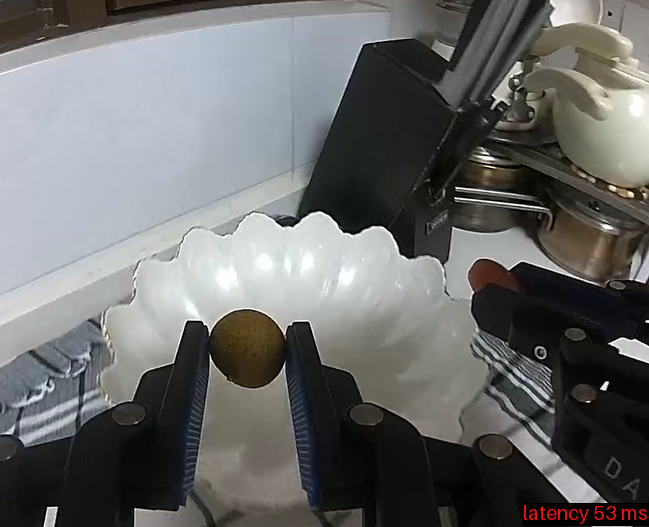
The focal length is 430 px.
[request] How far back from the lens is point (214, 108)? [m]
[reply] 0.381 metres.
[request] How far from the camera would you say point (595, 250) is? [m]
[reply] 0.446 metres.
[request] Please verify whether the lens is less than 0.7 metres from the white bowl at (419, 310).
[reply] Yes.
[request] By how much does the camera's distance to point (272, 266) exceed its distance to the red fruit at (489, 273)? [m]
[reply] 0.241 metres.
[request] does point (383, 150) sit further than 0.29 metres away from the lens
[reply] Yes.
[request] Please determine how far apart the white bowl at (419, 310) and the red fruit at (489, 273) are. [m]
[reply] 0.208 metres.
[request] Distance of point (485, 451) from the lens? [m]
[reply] 0.073 metres.
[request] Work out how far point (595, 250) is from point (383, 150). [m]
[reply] 0.302 metres.
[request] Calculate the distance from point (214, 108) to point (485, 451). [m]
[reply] 0.383 metres.
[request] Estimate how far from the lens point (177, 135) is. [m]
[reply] 0.366 metres.
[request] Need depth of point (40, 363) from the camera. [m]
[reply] 0.311 metres.
